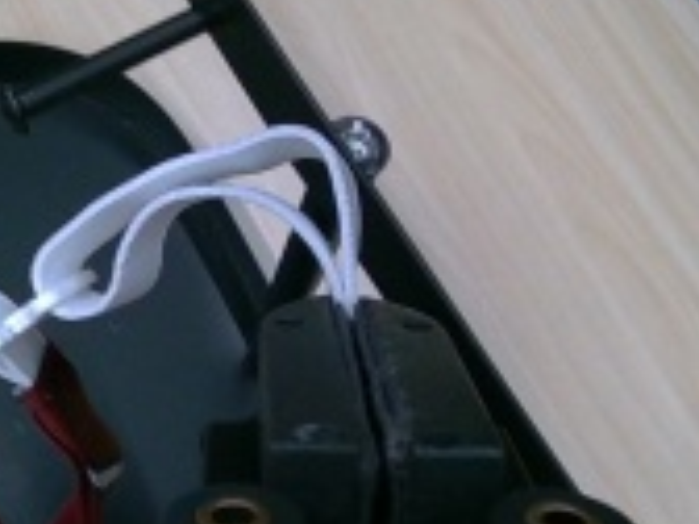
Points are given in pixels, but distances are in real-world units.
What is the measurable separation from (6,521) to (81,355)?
6.3 cm

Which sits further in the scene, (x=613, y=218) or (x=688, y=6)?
(x=688, y=6)

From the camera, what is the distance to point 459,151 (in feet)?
1.252

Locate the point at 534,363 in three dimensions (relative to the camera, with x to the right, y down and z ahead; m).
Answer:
(0.070, 0.039, 0.355)

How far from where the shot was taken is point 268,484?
76 millimetres

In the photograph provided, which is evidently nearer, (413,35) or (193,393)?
(193,393)

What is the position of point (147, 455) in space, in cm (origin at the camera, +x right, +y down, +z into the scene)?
(-7.1, 6.8, 30.8)

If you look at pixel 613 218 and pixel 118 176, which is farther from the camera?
pixel 613 218

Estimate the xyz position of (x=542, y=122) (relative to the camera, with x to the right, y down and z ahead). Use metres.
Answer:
(0.080, -0.058, 0.395)

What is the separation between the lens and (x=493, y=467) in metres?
0.076

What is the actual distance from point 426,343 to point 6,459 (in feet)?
0.806

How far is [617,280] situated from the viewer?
37.6 cm

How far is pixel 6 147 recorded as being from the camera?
1.105ft

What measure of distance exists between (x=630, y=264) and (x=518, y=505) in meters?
0.323

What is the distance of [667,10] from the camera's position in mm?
430

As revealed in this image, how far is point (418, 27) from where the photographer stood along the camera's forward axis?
399 mm

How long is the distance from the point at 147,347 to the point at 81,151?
0.269ft

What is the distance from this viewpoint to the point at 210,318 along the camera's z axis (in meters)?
0.330

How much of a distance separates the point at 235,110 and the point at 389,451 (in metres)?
0.302

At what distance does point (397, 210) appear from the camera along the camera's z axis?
1.202 feet

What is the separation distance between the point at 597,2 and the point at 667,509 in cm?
22.3

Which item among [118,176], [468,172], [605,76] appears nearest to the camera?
[118,176]

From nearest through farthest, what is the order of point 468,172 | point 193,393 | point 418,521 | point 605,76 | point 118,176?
1. point 418,521
2. point 193,393
3. point 118,176
4. point 468,172
5. point 605,76
